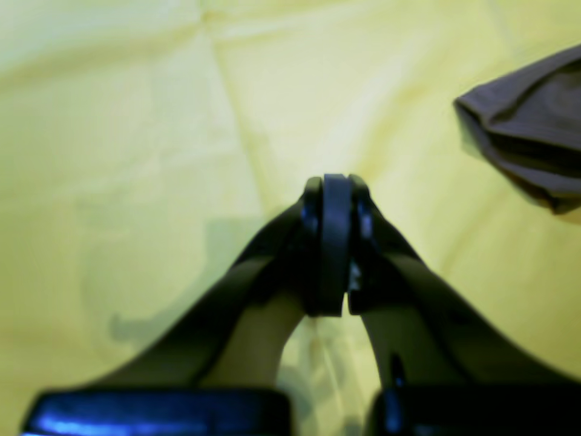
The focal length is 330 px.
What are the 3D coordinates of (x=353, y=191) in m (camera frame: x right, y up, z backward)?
(0.020, 0.008, -0.102)

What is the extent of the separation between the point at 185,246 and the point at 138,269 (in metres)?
0.03

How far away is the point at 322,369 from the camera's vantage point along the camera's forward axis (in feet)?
0.66

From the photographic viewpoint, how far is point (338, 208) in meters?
0.10

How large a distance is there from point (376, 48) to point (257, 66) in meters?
0.10

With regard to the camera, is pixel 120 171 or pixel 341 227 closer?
pixel 341 227

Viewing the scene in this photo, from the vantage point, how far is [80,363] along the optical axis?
8.32 inches

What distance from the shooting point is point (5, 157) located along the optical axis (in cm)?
24.7

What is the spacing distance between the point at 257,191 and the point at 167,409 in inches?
7.80

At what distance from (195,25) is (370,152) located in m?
0.17

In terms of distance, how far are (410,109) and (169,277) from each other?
0.21 meters

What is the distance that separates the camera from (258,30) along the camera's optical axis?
0.27 meters

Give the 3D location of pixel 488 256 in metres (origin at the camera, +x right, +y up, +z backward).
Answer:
(0.141, -0.027, -0.218)

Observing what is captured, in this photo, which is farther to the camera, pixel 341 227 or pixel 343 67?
pixel 343 67

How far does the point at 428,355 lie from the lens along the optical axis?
0.06 metres

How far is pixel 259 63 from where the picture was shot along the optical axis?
0.847 feet

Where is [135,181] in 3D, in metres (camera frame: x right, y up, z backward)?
(-0.104, 0.025, -0.238)

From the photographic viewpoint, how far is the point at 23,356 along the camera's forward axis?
0.706 feet

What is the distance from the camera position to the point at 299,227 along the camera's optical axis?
9.6 centimetres

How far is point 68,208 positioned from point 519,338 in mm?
314
